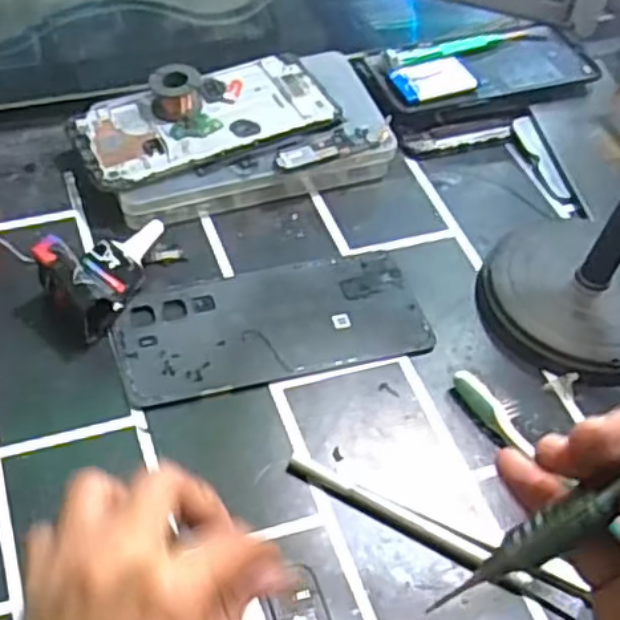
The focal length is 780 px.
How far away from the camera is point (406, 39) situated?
564 millimetres

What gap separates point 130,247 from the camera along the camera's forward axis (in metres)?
0.42

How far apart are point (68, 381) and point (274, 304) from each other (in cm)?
11.8

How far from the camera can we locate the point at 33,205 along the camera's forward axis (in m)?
0.46

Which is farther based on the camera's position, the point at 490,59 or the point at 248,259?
the point at 490,59

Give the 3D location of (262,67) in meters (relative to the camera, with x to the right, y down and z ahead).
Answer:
(-0.032, -0.153, 0.514)

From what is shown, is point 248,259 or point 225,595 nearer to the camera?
point 225,595

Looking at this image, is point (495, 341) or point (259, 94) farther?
point (259, 94)

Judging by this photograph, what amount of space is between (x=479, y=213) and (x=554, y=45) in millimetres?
153

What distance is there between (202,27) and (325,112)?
12.0cm

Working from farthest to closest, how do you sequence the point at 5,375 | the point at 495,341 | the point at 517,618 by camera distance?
the point at 495,341, the point at 5,375, the point at 517,618

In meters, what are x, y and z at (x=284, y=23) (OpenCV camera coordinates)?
(-0.019, -0.195, 0.561)

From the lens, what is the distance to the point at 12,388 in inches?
14.86

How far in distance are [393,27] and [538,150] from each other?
134mm

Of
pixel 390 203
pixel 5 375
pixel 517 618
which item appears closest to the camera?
pixel 517 618

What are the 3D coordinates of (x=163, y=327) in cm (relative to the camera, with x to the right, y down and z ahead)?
(-7.7, 0.9, 40.7)

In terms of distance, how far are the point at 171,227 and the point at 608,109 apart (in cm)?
30.1

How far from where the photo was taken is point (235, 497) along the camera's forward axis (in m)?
0.35

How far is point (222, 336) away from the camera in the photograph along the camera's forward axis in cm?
40.6

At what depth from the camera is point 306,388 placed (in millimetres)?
396

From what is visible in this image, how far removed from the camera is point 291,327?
0.42 metres

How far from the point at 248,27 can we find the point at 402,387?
11.26 inches

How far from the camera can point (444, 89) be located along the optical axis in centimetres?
53.1
